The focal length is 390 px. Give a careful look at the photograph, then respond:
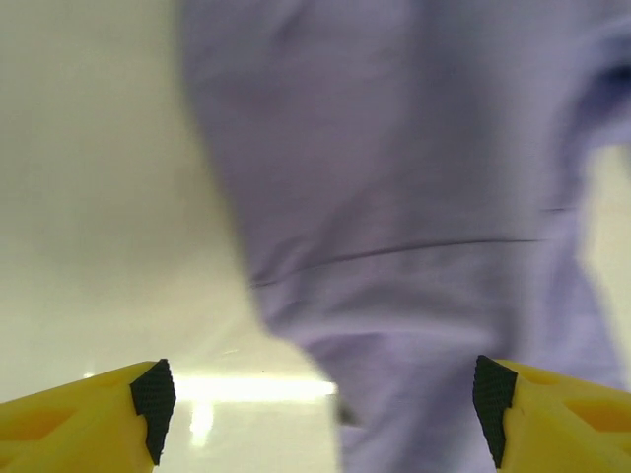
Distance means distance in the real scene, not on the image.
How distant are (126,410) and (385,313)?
10.3 centimetres

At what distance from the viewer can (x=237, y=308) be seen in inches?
5.54

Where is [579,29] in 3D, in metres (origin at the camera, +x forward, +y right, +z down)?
(0.158, 0.109, -0.085)

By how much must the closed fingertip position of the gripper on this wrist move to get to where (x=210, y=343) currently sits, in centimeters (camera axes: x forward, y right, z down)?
(4.7, -4.0, 0.4)

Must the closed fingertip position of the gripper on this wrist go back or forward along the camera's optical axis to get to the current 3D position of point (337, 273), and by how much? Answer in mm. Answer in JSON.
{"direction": "forward", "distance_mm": 54}

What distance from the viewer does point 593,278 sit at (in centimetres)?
17.7

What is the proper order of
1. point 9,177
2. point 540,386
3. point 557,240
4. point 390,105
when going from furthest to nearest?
point 557,240
point 390,105
point 9,177
point 540,386

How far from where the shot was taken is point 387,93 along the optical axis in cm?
14.3

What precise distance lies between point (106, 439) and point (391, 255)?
111 millimetres

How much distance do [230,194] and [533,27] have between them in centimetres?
13.7

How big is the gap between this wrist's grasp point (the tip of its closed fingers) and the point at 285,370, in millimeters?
58

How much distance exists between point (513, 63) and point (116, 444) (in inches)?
7.02

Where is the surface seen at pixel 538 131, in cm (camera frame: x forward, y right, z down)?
(16.0, 9.3, -4.4)

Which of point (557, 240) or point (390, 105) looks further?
point (557, 240)

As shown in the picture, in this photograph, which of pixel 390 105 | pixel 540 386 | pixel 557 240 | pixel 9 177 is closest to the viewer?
pixel 540 386

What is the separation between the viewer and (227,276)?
5.46 inches

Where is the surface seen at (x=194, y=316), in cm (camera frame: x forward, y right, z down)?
(13.8, -4.3, 2.9)

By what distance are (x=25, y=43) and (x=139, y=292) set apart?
0.274ft

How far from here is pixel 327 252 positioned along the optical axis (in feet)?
0.48

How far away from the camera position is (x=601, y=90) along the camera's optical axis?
0.539ft

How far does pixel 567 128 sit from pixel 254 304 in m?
0.15

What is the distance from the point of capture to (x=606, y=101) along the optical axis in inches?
6.52

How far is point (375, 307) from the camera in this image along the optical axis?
15.3cm

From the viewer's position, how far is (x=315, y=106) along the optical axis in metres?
0.14

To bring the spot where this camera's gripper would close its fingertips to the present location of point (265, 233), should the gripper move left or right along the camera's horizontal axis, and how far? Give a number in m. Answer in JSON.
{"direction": "left", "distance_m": 0.020}

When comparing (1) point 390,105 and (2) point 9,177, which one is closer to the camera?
(2) point 9,177
